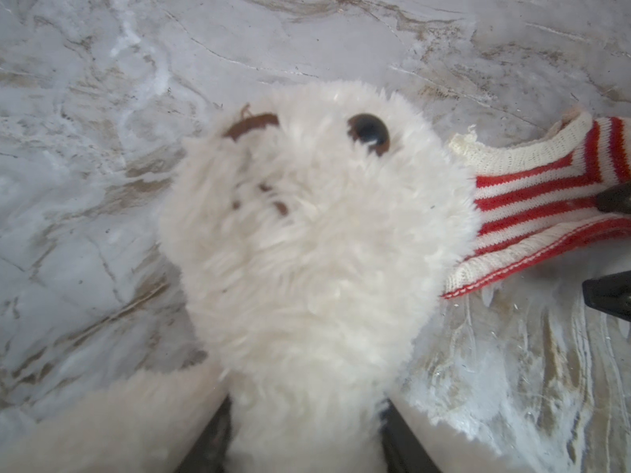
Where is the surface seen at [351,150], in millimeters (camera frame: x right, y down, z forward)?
(10, -24, 81)

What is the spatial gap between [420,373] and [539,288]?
0.331ft

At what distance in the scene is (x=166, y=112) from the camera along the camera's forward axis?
18.1 cm

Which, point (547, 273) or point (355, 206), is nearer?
point (355, 206)

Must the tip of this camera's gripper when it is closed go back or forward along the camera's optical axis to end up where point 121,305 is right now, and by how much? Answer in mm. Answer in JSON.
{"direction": "forward", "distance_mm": 45}

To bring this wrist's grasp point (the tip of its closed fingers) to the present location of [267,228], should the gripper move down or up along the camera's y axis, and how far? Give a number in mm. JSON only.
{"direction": "up", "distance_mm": 57}

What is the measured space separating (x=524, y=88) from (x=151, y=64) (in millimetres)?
301

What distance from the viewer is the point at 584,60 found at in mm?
266

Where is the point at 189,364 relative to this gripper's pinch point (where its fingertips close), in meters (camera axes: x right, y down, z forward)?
(-0.061, 0.007, 0.041)

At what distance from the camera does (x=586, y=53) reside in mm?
270

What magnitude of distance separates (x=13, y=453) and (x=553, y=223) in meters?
0.322

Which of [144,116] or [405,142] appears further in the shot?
[144,116]

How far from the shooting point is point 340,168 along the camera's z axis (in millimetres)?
78

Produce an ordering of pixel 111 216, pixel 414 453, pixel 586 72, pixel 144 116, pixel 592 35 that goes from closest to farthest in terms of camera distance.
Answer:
pixel 414 453
pixel 111 216
pixel 144 116
pixel 586 72
pixel 592 35

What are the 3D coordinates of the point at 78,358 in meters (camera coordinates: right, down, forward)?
(-0.119, 0.057, 0.126)

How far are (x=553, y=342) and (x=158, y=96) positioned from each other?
298 mm

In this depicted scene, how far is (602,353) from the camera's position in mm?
170

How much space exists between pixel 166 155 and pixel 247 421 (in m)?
0.160

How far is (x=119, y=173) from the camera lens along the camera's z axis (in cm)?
16.1

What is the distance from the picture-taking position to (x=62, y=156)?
0.522ft

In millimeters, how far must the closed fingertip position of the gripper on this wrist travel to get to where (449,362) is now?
103

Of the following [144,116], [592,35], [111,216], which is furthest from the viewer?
[592,35]

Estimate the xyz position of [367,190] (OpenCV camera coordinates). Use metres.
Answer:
(0.015, -0.012, 0.079)

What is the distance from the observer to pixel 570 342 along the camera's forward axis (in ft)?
0.556

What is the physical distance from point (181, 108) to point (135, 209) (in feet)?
0.244

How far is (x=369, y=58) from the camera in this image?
0.742ft

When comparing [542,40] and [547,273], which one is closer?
[547,273]
